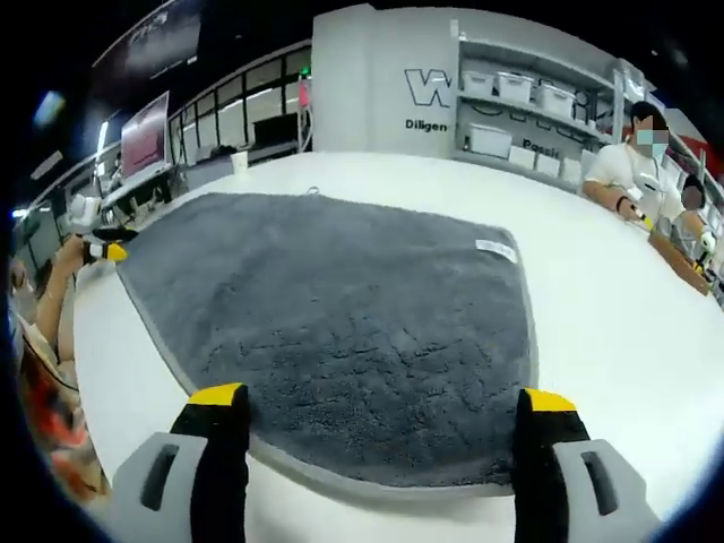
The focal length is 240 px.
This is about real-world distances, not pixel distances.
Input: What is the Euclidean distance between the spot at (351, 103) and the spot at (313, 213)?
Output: 102.1 inches.
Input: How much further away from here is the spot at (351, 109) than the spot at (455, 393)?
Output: 79.8 inches.
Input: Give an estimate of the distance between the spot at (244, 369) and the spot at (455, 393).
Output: 5.1 inches.
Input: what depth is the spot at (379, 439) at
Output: 4.0 inches.
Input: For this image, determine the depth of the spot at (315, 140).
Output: 95.7 inches.
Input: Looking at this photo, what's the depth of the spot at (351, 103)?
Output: 82.9 inches.
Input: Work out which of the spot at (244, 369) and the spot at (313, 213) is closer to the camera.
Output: The spot at (244, 369).
